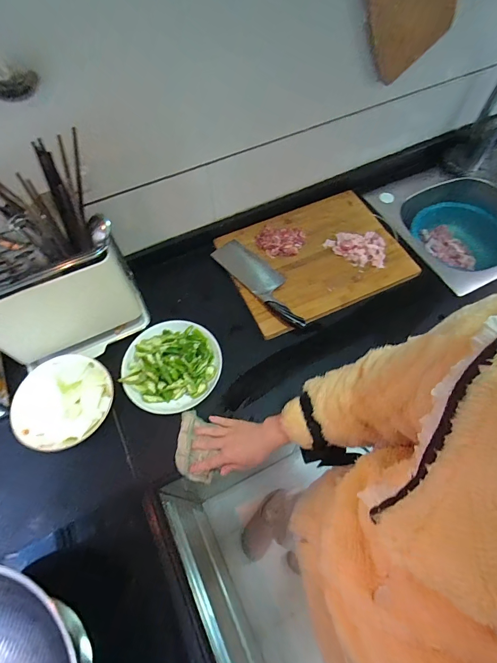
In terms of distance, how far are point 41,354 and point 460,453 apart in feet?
2.36

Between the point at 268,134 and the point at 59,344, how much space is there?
0.84m

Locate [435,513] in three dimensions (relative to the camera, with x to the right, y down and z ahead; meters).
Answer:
(0.111, 0.108, 0.207)

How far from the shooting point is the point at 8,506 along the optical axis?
24.94 inches

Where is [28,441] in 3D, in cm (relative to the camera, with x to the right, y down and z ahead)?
(-38.9, 19.5, 61.9)

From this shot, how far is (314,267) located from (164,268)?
0.35m

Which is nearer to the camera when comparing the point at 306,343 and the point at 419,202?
the point at 306,343

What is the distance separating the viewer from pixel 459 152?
3.160 ft

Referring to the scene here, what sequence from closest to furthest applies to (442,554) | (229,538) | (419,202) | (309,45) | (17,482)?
(442,554) → (17,482) → (309,45) → (419,202) → (229,538)

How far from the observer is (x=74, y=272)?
22.72 inches

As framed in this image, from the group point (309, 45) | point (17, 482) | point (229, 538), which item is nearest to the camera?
point (17, 482)

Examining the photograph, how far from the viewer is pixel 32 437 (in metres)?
0.62

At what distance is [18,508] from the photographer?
0.64 metres

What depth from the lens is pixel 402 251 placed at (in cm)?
83.4

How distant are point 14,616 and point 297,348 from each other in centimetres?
61.4

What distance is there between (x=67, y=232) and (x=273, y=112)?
74.8 cm

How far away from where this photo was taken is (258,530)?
4.259 ft

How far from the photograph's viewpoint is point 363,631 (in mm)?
283

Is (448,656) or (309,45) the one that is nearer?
(448,656)

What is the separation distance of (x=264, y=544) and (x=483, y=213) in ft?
4.31

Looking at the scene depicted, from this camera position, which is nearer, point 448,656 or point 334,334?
point 448,656

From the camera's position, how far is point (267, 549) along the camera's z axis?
4.217 ft

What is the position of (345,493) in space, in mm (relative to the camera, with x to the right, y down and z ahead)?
(102, 170, 366)
